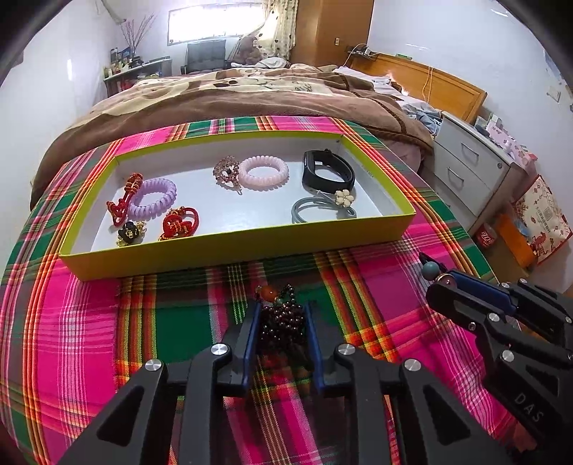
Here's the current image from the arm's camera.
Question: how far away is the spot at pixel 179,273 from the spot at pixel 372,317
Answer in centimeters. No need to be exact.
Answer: 13

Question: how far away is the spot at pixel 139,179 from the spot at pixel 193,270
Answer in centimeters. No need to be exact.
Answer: 12

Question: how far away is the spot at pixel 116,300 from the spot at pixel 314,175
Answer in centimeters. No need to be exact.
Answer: 19

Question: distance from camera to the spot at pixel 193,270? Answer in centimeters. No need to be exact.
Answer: 14

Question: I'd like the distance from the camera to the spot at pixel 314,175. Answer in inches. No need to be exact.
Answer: 8

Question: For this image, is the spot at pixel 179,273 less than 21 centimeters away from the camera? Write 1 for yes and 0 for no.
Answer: 1

